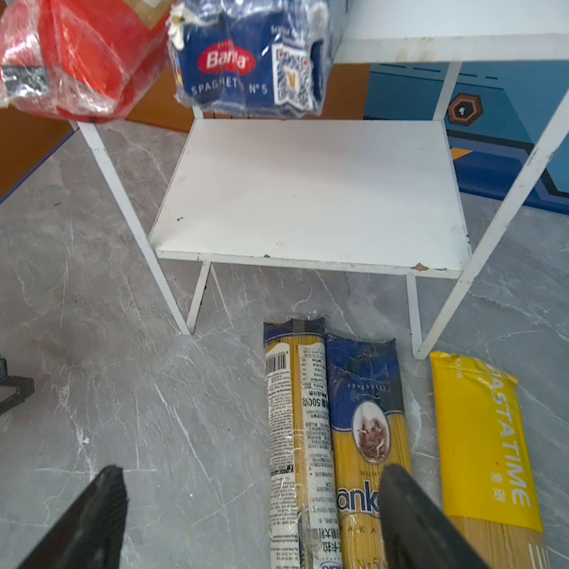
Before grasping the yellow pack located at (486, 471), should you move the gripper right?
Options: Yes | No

Yes

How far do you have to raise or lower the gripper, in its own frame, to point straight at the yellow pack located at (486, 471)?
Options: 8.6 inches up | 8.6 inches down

8.6 inches down

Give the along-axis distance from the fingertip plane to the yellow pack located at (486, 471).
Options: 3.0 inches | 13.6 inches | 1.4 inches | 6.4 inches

6.4 inches

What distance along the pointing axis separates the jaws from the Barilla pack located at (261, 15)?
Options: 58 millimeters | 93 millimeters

93 millimeters

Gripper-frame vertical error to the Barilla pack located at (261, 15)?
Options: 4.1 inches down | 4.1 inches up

4.1 inches up

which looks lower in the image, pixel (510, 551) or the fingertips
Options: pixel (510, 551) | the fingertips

pixel (510, 551)

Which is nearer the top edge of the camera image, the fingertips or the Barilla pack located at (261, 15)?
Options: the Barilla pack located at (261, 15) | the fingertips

the Barilla pack located at (261, 15)

